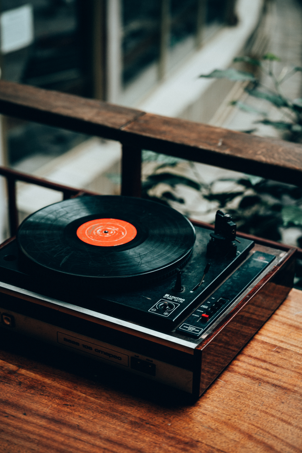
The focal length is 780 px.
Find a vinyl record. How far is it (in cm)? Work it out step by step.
Pixel: (107, 238)
Edges: (17, 237), (194, 240)
Apparent span = sqrt((194 - 17)**2 + (240 - 237)**2) = 177 px
Real span ~ 30.2 cm
Depth = focal length * real span / apparent span = 780 * 30.2 / 177 = 133.1 cm
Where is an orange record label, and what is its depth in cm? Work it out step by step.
Pixel: (106, 232)
Edges: (76, 232), (137, 232)
Apparent span = 137 - 76 = 61 px
Real span ~ 10.5 cm
Depth = focal length * real span / apparent span = 780 * 10.5 / 61 = 134.3 cm
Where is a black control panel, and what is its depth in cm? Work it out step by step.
Pixel: (225, 295)
Edges: (183, 333), (268, 254)
Apparent span = sqrt((268 - 183)**2 + (333 - 254)**2) = 116 px
Real span ~ 19.1 cm
Depth = focal length * real span / apparent span = 780 * 19.1 / 116 = 128.4 cm
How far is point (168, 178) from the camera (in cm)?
192.3
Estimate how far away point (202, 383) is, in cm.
120.1
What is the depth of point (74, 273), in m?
1.226
